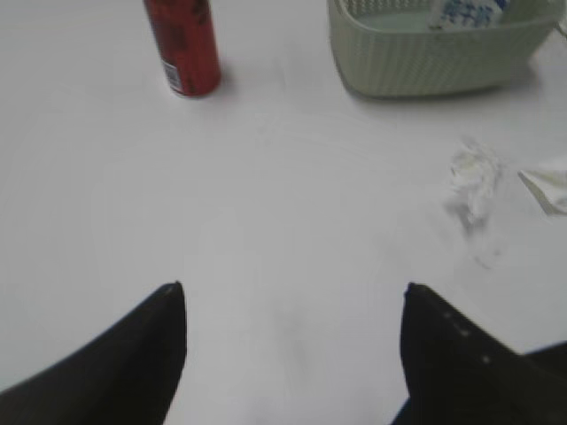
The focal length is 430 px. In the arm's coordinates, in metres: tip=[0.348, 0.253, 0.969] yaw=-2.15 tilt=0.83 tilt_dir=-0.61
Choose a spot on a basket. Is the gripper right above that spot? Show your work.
Basket: at (416, 57)
Going straight down, the gripper lands at: (278, 385)
Error right in the image ≈ 0.121 m
Error up in the image ≈ 0.279 m
Image right, in the arm's axes = (cos(yaw), sin(yaw)) = (cos(-2.15), sin(-2.15)) = (-0.547, -0.837)
Image up, in the arm's axes = (-sin(yaw), cos(yaw)) = (0.837, -0.547)
Move = error right * image right + error up * image up = 0.121 * (-0.547, -0.837) + 0.279 * (0.837, -0.547) = (0.167, -0.254) m
Target = tip + move = (0.348, 0.253) + (0.167, -0.254) = (0.515, -0.001) m
Length of the move = sqrt(0.167^2 + (-0.254)^2) = 0.304 m
Lined up (within 0.02 m)? 0.304 >= 0.02, so no
